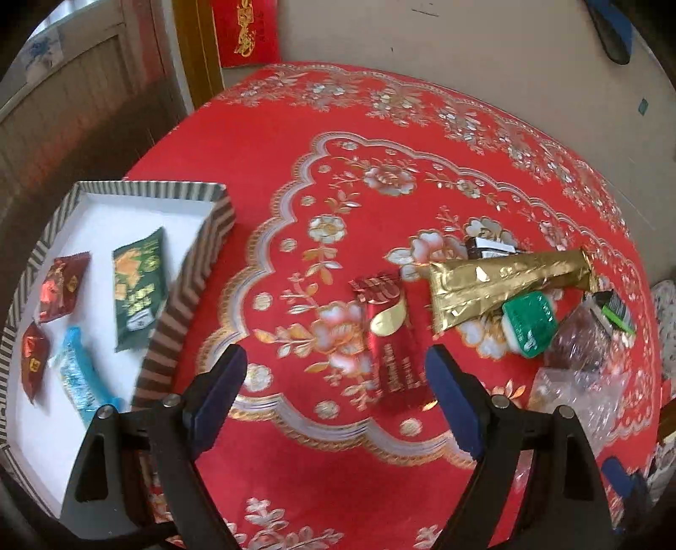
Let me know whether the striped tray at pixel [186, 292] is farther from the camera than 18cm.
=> nope
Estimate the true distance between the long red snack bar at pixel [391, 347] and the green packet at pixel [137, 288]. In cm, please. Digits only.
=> 17.1
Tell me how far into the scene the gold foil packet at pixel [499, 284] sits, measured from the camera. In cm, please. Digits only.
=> 15.0
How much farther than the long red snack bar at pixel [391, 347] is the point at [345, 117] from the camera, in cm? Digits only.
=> 13.0
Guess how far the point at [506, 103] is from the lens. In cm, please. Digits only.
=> 35.7
